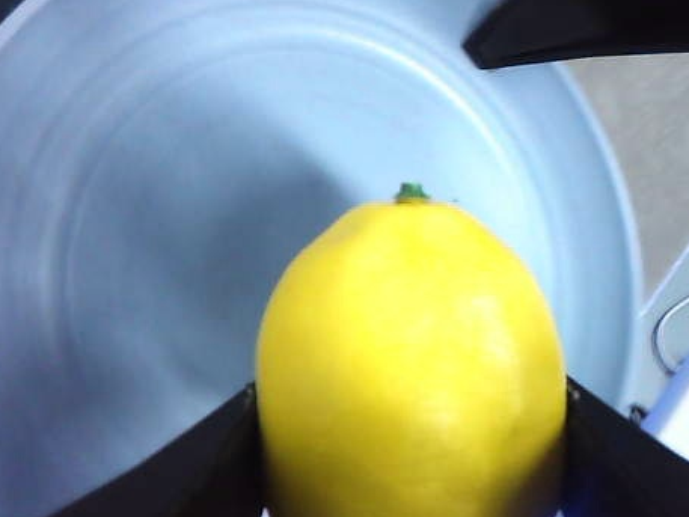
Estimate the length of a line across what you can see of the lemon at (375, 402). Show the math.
Physical size ≈ 5.0 cm
Edges: (258, 402), (566, 402)
Size in the image = 566 − 258 = 308 px
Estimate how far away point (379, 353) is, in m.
0.10
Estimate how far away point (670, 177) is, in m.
0.39
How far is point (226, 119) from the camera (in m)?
0.22
